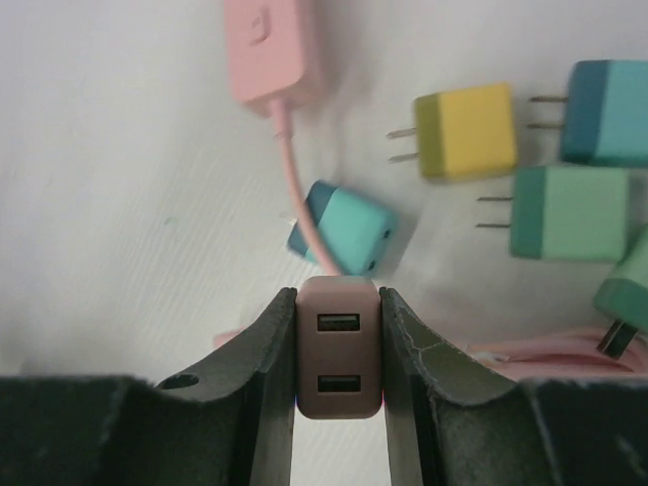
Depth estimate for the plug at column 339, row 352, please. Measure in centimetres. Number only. 13.1
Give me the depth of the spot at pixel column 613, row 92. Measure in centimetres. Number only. 17.6
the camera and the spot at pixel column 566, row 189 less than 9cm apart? No
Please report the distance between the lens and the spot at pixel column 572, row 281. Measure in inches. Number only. 8.0
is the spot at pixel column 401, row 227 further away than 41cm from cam No
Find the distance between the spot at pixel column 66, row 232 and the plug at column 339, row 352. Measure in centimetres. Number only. 29.4
